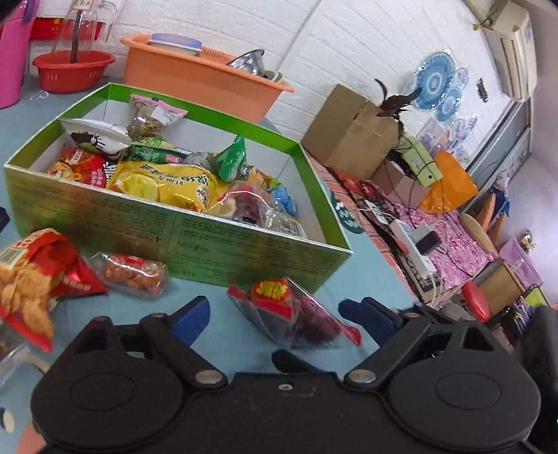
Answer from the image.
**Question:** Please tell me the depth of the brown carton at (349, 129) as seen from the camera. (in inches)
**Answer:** 26.9

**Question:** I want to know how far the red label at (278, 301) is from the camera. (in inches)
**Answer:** 6.5

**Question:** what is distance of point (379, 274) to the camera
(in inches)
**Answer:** 13.3

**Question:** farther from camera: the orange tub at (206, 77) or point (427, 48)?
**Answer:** point (427, 48)

